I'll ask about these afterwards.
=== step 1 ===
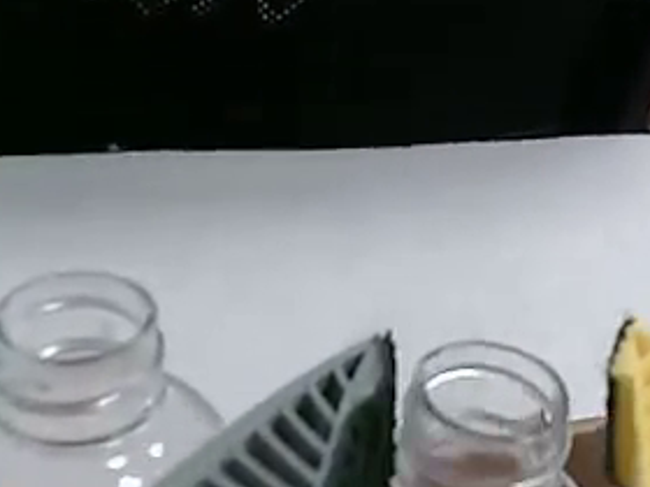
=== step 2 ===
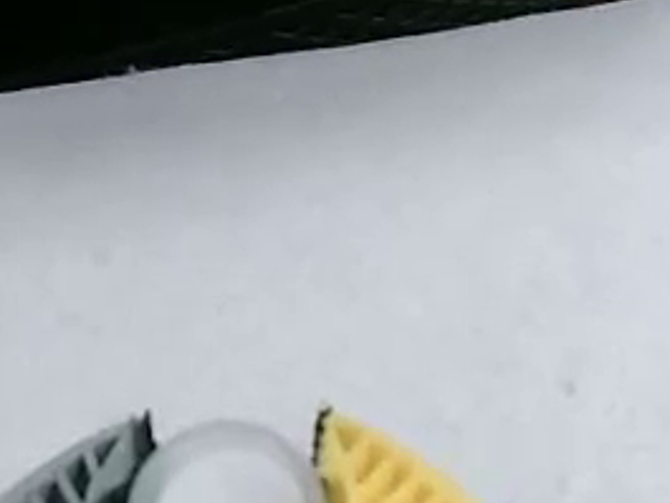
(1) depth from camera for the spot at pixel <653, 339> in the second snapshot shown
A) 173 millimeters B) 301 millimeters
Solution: B
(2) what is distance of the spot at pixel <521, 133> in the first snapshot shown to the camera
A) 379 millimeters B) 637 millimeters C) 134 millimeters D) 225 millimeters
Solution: B
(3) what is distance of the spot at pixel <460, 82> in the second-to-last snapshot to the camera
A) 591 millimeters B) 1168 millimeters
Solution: A
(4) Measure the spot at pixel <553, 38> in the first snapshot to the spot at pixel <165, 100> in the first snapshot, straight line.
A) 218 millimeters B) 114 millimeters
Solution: A
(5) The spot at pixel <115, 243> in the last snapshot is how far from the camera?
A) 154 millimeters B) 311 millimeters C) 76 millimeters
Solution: B
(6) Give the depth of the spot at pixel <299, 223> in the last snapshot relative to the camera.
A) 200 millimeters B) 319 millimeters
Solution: B
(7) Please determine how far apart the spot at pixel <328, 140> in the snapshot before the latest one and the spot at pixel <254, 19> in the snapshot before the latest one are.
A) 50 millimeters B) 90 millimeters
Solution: B
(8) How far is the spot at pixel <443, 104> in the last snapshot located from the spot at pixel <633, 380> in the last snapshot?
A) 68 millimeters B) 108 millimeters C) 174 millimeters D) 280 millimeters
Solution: B
